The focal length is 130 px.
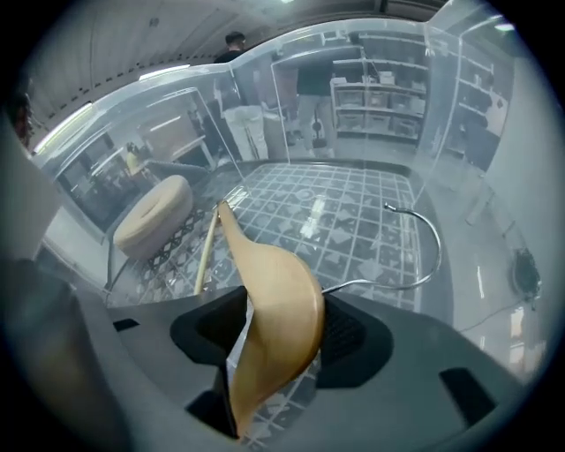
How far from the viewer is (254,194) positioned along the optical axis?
291 mm

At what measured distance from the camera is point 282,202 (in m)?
0.250

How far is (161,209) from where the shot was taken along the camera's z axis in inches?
8.26

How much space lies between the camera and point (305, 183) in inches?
10.70

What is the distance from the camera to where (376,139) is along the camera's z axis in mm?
200

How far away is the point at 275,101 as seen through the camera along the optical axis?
0.768ft

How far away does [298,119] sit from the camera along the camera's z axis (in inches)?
10.30

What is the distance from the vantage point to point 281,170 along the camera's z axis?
332 millimetres

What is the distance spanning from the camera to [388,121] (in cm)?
16.2
